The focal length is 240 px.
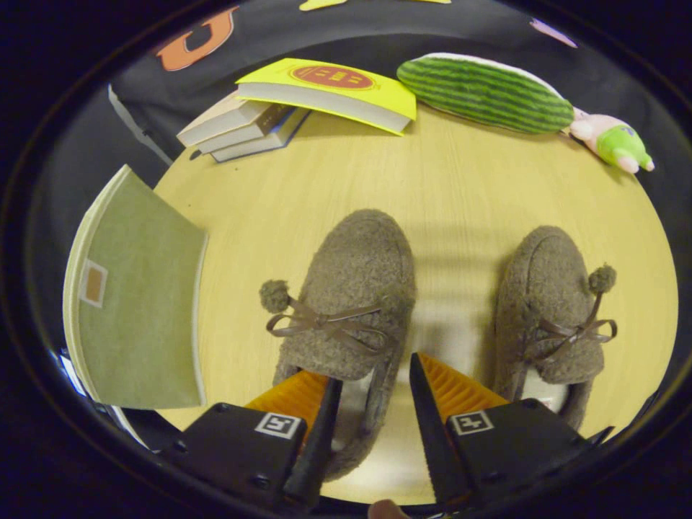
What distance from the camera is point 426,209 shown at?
8.95 inches

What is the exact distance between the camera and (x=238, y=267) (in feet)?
0.863

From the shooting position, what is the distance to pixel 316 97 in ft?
0.809

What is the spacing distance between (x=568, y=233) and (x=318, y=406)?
0.920ft

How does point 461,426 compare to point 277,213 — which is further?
point 277,213

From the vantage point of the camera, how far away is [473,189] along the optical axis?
22.4 centimetres

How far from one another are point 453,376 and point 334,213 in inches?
8.42

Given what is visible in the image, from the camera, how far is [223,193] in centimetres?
35.1

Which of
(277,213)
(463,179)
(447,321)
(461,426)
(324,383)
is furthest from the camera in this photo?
(277,213)

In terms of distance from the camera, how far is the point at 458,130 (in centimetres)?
27.7

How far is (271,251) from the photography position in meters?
0.258

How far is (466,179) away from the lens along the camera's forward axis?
23.2 centimetres

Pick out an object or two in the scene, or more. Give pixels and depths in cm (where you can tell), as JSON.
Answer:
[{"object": "pale wooden table", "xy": [451, 180], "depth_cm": 23.6}, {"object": "watermelon-striped cushion", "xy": [484, 90]}, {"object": "yellow book", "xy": [329, 90]}, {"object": "green fabric storage box", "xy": [135, 310]}]

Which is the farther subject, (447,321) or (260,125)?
(260,125)

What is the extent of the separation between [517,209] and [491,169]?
73 millimetres

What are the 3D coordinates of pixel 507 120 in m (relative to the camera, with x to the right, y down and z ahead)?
(0.224, -0.242, 0.224)

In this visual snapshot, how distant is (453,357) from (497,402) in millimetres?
94

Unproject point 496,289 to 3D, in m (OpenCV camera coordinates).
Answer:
(0.128, 0.029, 0.172)
